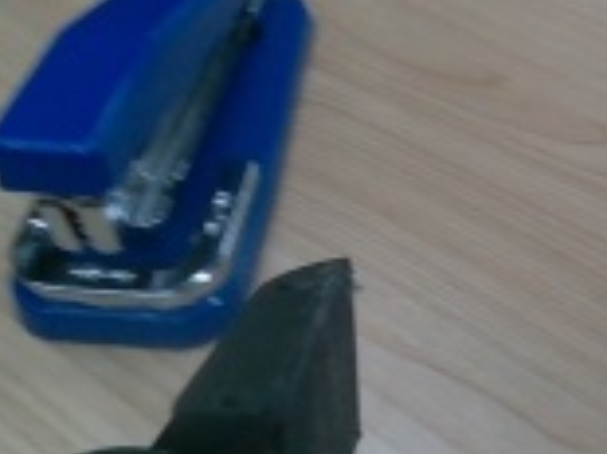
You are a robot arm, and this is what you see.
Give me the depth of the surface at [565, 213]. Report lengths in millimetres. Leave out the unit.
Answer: 231
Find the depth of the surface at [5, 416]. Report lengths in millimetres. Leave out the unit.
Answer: 216
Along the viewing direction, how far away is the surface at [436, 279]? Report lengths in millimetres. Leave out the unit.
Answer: 223
